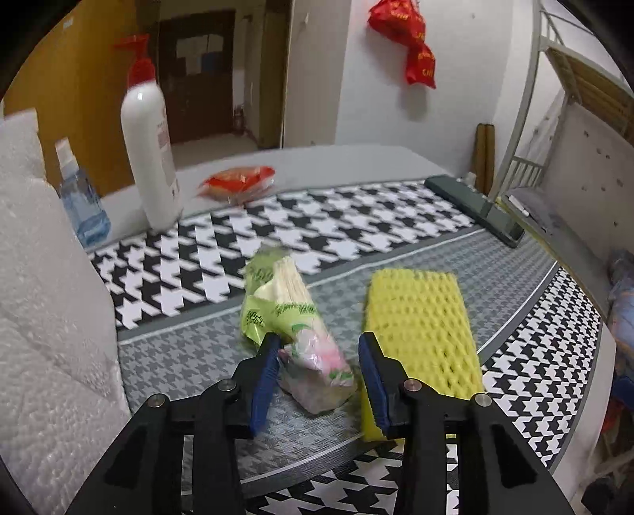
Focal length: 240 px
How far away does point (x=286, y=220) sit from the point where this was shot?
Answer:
22.9 cm.
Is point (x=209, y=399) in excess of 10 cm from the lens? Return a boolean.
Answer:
False
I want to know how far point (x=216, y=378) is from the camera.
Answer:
12.3 cm.
